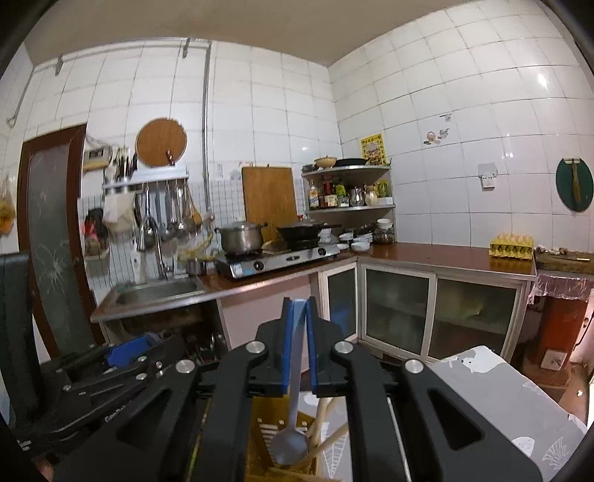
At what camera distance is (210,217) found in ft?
4.63

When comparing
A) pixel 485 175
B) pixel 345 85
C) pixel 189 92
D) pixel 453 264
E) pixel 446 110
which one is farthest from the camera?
pixel 345 85

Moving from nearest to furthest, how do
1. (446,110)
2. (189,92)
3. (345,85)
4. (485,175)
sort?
(485,175) < (446,110) < (189,92) < (345,85)

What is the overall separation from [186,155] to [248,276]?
0.95 metres

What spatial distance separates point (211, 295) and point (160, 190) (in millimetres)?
797

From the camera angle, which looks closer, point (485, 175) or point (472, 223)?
point (485, 175)

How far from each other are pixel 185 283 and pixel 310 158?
1461mm

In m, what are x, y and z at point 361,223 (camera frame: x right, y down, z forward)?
(0.569, -0.179, 2.011)

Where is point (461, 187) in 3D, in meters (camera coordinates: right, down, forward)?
(1.139, -0.390, 1.267)

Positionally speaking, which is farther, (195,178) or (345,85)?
(345,85)

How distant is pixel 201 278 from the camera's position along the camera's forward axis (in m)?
1.21

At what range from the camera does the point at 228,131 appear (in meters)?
1.51

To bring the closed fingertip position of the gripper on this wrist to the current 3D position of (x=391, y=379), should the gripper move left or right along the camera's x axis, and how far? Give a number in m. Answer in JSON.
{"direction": "right", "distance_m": 0.032}

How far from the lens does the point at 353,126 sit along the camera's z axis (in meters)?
1.97

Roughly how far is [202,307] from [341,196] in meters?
1.34

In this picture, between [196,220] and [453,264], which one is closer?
[453,264]

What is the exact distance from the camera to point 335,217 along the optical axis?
2.02 m

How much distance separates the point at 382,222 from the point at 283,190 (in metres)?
0.84

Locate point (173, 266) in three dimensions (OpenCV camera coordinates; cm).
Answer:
(-78.6, 14.4, 128.6)

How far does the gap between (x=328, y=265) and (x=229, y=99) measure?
4.763 feet

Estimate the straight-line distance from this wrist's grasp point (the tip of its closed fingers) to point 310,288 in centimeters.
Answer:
122.3

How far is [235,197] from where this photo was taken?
1.58 metres

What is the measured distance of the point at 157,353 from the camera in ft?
0.43

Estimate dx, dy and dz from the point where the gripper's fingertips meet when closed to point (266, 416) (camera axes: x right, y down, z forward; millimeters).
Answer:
(-32, 133, 47)

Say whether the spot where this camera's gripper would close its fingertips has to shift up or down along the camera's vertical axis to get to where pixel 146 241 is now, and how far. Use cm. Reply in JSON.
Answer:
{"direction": "up", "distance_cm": 5.1}

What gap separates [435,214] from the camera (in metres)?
1.48

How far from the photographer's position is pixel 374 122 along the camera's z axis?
5.779 feet
